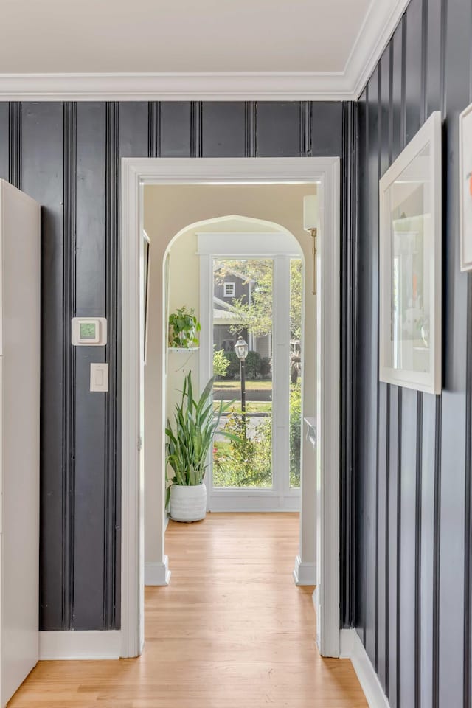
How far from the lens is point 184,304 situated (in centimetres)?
498

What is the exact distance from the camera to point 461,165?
1364 millimetres

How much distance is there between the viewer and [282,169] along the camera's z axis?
104 inches

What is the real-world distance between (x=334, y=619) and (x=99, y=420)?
4.72ft

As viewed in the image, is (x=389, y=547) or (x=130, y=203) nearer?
(x=389, y=547)

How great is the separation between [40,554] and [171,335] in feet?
7.61

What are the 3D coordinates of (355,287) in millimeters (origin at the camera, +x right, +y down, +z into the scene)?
(558, -313, 2664)

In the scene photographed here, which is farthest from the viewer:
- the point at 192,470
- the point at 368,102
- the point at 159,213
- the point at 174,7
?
the point at 192,470

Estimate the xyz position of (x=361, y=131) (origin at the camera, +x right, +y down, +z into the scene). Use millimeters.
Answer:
(571, -1009, 2582)

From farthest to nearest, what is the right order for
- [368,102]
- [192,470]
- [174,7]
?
[192,470]
[368,102]
[174,7]

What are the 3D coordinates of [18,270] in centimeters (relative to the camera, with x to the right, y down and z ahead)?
(-92, -35, 240)

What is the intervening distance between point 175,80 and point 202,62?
0.62 feet

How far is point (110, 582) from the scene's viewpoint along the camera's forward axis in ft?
8.77

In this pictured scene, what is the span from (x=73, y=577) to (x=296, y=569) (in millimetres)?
1453

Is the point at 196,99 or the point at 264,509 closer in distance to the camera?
the point at 196,99

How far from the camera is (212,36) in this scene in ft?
7.34

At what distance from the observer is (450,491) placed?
4.78 ft

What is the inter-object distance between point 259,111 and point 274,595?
2.63m

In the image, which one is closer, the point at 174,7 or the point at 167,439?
the point at 174,7

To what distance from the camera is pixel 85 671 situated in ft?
8.34

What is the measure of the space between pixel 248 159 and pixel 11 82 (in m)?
1.14

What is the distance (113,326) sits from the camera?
2682 millimetres

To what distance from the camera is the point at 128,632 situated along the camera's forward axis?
2637 millimetres
